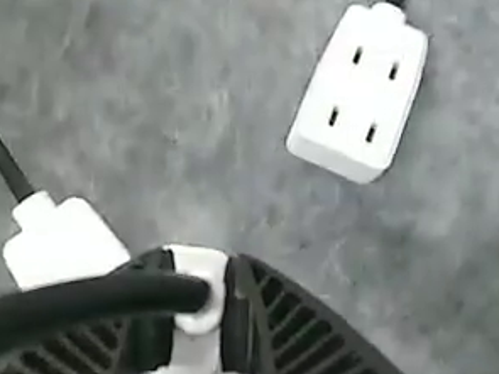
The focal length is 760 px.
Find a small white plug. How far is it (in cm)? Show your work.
Position in the image: (63, 242)
Edge pixels: (5, 246), (106, 226)
Size in the image = √((106 − 5)² + (246 − 226)²) = 103 px
Physical size ≈ 2.9 cm
Distance from the camera = focal length × physical size ÷ size in the image = 760 × 2.9 ÷ 103 = 21.4 cm
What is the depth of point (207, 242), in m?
0.23
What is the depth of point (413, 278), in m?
0.24
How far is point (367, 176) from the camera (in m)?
0.23
